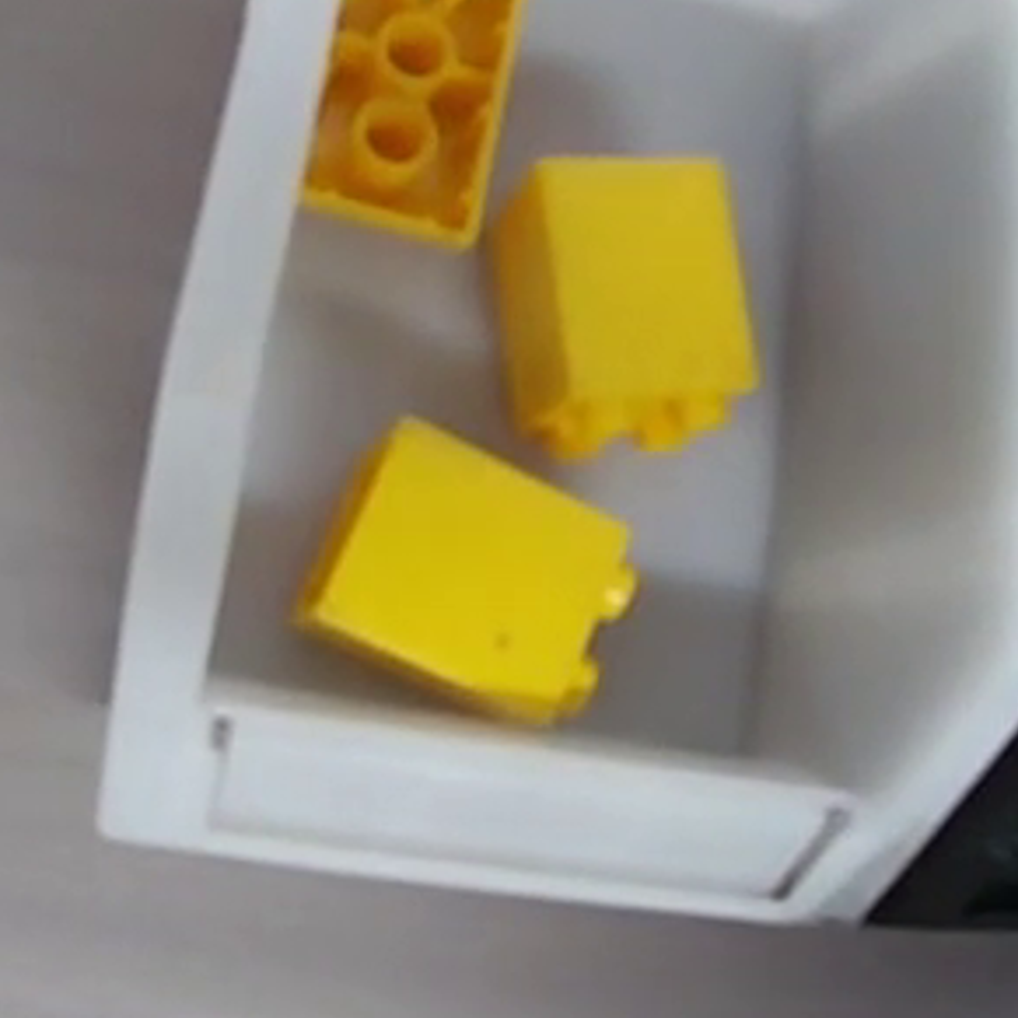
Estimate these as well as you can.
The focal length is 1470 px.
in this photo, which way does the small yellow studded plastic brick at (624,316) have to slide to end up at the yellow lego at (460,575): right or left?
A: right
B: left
B
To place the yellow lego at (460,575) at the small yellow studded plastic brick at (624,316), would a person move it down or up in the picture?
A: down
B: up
B
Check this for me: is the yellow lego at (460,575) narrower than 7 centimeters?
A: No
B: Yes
B
